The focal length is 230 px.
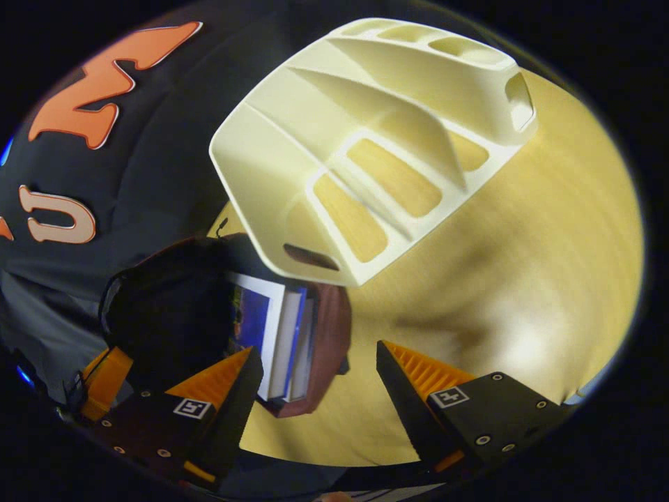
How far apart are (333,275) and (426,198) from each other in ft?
0.453

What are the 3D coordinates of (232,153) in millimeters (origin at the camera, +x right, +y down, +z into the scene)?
(-126, -144, 239)

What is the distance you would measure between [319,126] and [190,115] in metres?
0.284

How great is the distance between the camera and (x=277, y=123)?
0.788 feet

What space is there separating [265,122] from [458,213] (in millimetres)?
257

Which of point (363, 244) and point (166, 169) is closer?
point (363, 244)

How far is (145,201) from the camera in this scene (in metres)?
0.403

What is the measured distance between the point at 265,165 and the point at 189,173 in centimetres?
29.8

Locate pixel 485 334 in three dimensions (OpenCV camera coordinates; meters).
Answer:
(0.145, 0.085, 0.162)

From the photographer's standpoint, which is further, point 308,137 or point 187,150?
point 187,150

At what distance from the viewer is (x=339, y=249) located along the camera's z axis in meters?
0.274

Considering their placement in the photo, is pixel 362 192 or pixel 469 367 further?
pixel 362 192

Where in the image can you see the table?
[529, 335]

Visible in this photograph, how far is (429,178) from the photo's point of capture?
0.225 meters

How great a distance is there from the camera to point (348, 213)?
0.276 m

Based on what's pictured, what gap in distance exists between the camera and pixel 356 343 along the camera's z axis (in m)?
0.246

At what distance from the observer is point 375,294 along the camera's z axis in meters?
0.245

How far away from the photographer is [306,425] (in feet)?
0.802
